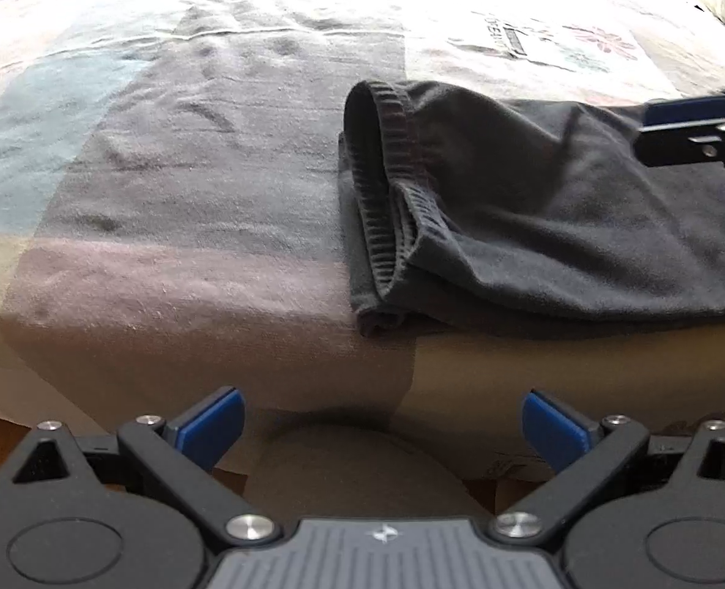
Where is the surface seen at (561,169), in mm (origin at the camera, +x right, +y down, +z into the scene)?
(124, -78, 257)

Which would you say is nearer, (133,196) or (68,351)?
(68,351)

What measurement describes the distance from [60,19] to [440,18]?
50.4 cm

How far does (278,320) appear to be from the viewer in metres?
0.217

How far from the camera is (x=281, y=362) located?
0.217 m

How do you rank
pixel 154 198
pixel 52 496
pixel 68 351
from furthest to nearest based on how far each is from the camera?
pixel 154 198 > pixel 68 351 > pixel 52 496

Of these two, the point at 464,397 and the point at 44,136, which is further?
the point at 44,136

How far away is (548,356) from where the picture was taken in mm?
218

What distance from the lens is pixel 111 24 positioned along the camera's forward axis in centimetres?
40.3

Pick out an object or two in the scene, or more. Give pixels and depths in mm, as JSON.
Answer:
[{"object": "dark grey folded garment", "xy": [542, 216], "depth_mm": 241}, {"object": "bed", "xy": [175, 130], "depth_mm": 290}]

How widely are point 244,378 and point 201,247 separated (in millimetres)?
76

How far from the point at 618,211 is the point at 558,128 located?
0.072 metres

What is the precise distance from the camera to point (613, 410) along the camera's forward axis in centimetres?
22.7

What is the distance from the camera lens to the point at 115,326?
0.694 ft

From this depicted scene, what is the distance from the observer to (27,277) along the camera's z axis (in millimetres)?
220

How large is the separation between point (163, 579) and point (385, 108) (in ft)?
0.762

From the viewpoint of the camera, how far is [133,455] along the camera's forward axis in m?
0.083

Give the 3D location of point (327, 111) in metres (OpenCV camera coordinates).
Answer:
(-0.026, -0.130, 0.307)
